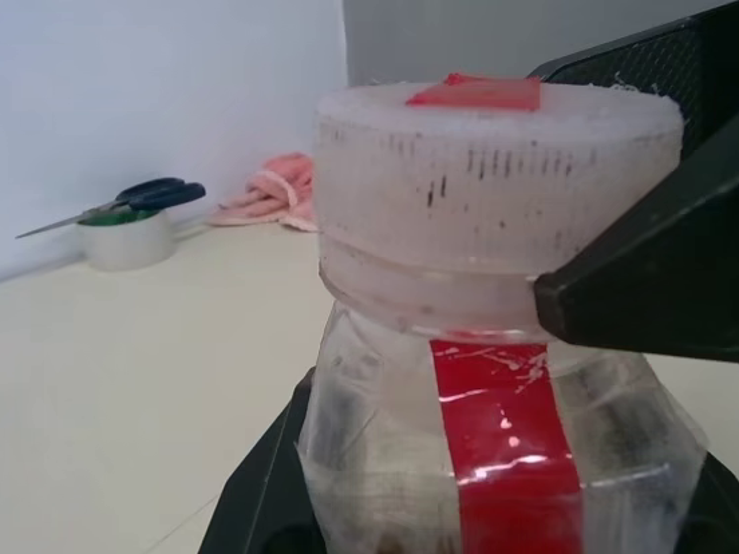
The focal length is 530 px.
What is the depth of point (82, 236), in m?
0.519
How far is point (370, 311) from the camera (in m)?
0.063
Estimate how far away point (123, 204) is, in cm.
55.0
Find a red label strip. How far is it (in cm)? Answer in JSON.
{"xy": [505, 494], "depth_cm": 5.5}
